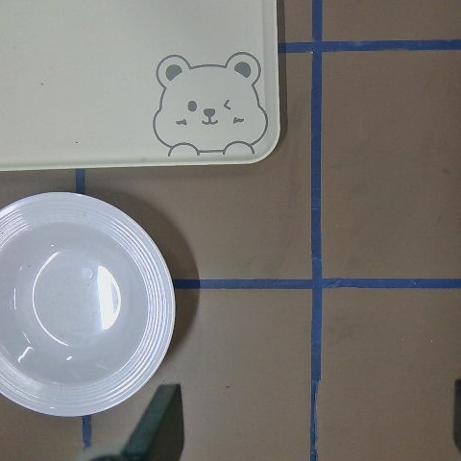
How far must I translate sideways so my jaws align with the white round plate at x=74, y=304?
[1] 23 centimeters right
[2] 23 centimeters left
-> [2] 23 centimeters left
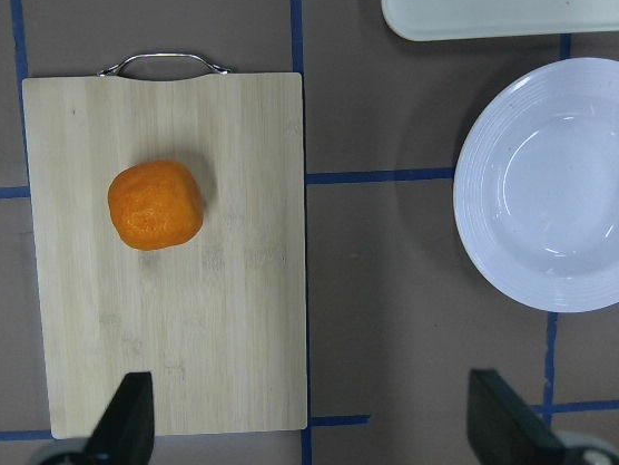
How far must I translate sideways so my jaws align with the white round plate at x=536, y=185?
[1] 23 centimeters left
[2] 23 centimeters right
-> [2] 23 centimeters right
